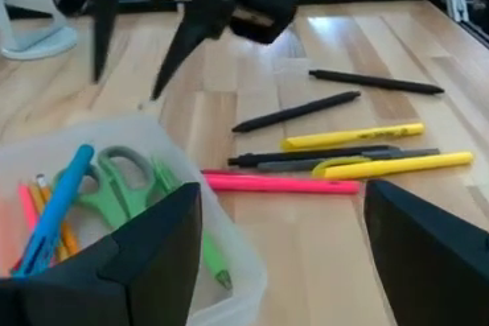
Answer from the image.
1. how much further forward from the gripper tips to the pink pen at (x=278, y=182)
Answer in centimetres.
20.0
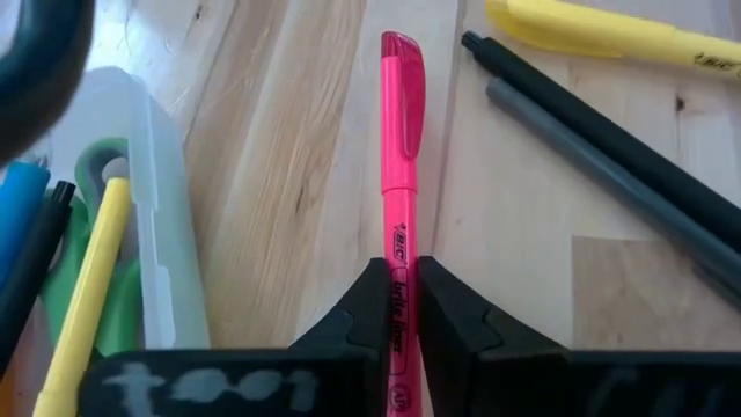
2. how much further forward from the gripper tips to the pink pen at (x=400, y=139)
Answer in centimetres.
1.8
